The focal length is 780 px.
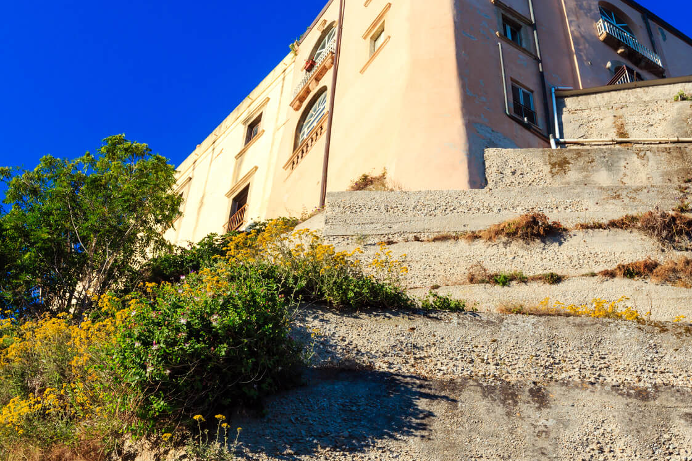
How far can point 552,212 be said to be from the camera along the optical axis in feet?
43.9

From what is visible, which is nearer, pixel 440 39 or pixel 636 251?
pixel 636 251

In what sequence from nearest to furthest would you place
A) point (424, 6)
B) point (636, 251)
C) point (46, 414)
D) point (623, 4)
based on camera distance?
1. point (46, 414)
2. point (636, 251)
3. point (424, 6)
4. point (623, 4)

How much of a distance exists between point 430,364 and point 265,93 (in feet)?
59.4

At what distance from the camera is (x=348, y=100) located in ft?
61.7

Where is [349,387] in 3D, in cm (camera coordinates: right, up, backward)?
(4, -166, -822)

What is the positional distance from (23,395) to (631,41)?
18.1 metres

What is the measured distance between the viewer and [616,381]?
8665 mm

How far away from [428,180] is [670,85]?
620 cm

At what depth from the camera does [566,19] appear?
2079 cm

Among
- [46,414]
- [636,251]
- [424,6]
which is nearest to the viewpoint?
[46,414]

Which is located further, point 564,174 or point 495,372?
point 564,174

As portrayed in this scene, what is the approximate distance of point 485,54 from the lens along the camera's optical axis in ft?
58.0

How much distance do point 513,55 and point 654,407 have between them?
11613 millimetres

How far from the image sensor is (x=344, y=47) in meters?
20.6

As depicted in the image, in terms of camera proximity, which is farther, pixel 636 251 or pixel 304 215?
pixel 304 215

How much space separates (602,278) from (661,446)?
4.39 metres

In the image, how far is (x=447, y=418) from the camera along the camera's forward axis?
795 centimetres

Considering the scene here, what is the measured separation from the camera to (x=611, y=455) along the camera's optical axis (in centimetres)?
770

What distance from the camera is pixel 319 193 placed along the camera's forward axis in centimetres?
1746

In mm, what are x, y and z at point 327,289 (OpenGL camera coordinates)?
(-228, -737, -9704)

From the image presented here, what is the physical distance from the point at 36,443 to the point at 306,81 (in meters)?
14.8

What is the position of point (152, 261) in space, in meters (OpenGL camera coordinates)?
(-4.07, -0.66, -16.43)
